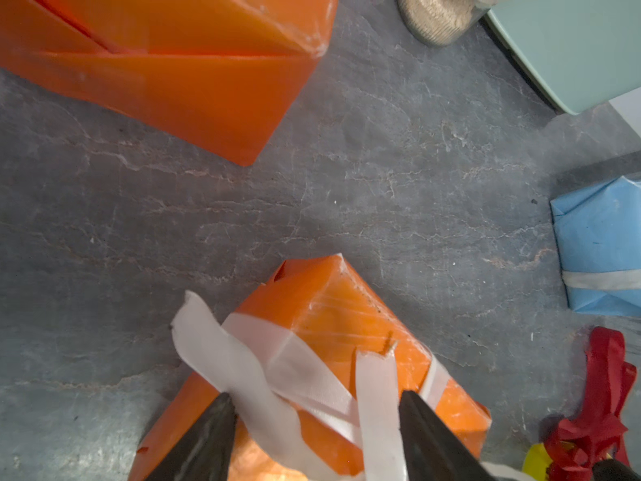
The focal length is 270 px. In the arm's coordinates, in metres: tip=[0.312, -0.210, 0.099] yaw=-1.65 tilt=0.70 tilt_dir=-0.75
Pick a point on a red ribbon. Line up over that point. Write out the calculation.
Red ribbon: at (595, 431)
Where the gripper would land: (301, 386)
Gap right in the image ≈ 0.393 m
Gap up in the image ≈ -0.139 m
Image right, in the arm's axes = (cos(yaw), sin(yaw)) = (cos(-1.65), sin(-1.65)) = (-0.079, -0.997)
Image up, in the arm's axes = (-sin(yaw), cos(yaw)) = (0.997, -0.079)
Move = gap right * image right + gap up * image up = 0.393 * (-0.079, -0.997) + (-0.139) * (0.997, -0.079) = (-0.170, -0.381) m
New position = tip + move = (0.312, -0.210) + (-0.170, -0.381) = (0.142, -0.591) m
Distance to move = sqrt((-0.170)^2 + (-0.381)^2) = 0.417 m
Already lined up (within 0.02 m)? 0.417 >= 0.02, so no
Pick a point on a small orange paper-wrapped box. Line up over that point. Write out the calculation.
Small orange paper-wrapped box: at (314, 303)
Where the gripper would land: (301, 386)
Gap right in the image ≈ 0.007 m
Gap up in the image ≈ 0.029 m
Image right, in the arm's axes = (cos(yaw), sin(yaw)) = (cos(-1.65), sin(-1.65)) = (-0.079, -0.997)
Image up, in the arm's axes = (-sin(yaw), cos(yaw)) = (0.997, -0.079)
Move = gap right * image right + gap up * image up = 0.007 * (-0.079, -0.997) + 0.029 * (0.997, -0.079) = (0.028, -0.009) m
New position = tip + move = (0.312, -0.210) + (0.028, -0.009) = (0.340, -0.219) m
Distance to move = sqrt(0.028^2 + (-0.009)^2) = 0.029 m
Already lined up (within 0.02 m)? 0.029 >= 0.02, so no
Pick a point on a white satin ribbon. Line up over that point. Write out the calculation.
White satin ribbon: at (608, 282)
Where the gripper would land: (301, 386)
Gap right in the image ≈ 0.381 m
Gap up in the image ≈ 0.023 m
Image right, in the arm's axes = (cos(yaw), sin(yaw)) = (cos(-1.65), sin(-1.65)) = (-0.079, -0.997)
Image up, in the arm's axes = (-sin(yaw), cos(yaw)) = (0.997, -0.079)
Move = gap right * image right + gap up * image up = 0.381 * (-0.079, -0.997) + 0.023 * (0.997, -0.079) = (-0.007, -0.382) m
New position = tip + move = (0.312, -0.210) + (-0.007, -0.382) = (0.305, -0.592) m
Distance to move = sqrt((-0.007)^2 + (-0.382)^2) = 0.382 m
Already lined up (within 0.02 m)? 0.382 >= 0.02, so no
